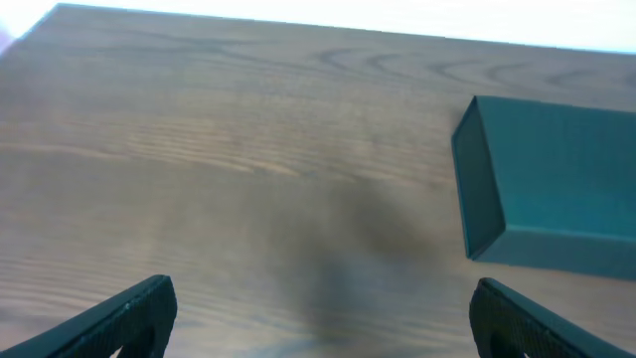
the box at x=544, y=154 observed depth: 32.8 cm
lateral correction for the box: Right
